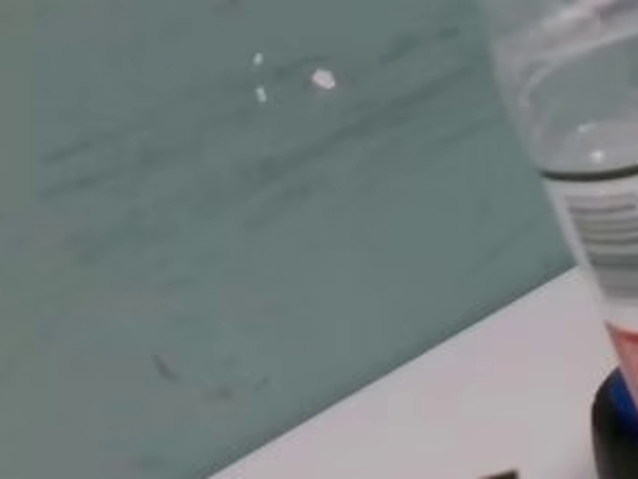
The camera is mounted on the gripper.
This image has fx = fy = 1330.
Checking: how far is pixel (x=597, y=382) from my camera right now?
478 millimeters.
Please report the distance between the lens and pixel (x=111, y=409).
531 millimeters.
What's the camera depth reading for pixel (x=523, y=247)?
583 millimeters.
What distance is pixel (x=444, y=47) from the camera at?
559 millimeters.
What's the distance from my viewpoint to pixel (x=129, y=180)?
522 millimeters.
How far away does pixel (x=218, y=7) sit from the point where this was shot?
524 millimeters.
